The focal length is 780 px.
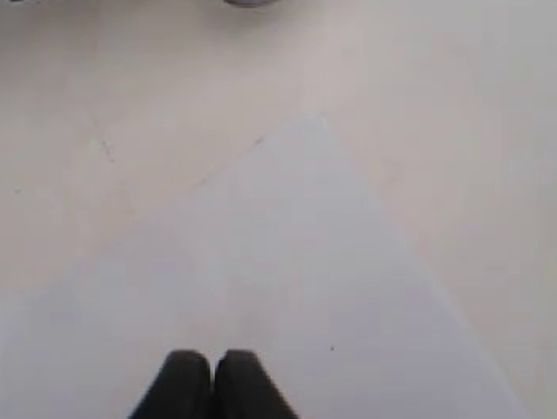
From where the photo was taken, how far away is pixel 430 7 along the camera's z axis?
426 mm

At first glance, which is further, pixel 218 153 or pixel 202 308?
pixel 218 153

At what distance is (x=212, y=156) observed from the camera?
42.5 cm

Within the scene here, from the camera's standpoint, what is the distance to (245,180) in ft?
1.338

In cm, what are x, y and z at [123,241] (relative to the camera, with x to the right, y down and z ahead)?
(-8.3, 1.7, 41.6)

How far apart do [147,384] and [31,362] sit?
71mm

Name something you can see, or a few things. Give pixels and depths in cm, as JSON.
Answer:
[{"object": "paper", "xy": [330, 279], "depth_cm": 36.8}]

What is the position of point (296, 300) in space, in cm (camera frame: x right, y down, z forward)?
(0.8, 4.2, 36.7)

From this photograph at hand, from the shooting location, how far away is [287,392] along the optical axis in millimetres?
348

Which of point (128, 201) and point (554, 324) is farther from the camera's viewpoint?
point (128, 201)

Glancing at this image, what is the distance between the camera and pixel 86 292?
0.408 meters

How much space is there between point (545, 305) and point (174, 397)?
0.268 metres

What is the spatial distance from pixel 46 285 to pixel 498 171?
9.37 inches

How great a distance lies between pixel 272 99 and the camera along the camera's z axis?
0.429 meters

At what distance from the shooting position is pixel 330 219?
15.06 inches

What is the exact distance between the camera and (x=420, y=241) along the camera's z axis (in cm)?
36.5

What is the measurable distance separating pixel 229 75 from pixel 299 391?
0.189 m

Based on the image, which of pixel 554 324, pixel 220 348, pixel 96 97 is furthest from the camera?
pixel 96 97
